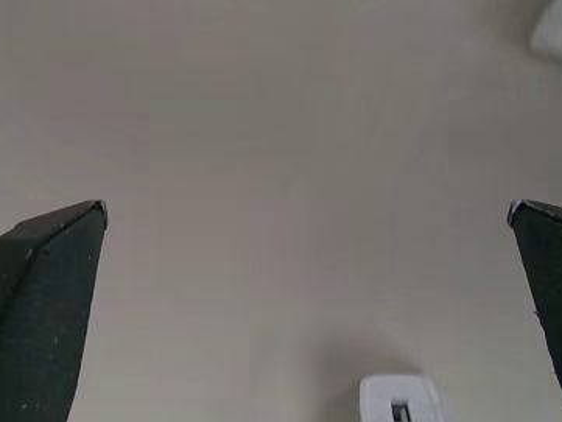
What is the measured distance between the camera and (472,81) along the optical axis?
0.166 meters

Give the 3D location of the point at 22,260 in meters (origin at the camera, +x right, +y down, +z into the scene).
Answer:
(-0.031, 0.006, 0.072)

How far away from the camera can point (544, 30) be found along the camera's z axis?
15.8cm

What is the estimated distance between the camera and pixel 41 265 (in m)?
0.073

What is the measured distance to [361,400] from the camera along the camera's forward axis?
17.9 centimetres

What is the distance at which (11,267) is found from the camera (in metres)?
0.071

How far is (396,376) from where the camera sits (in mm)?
185

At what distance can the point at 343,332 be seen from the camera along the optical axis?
18.9 cm

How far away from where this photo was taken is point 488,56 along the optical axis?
0.537ft

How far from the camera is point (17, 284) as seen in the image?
6.8 centimetres
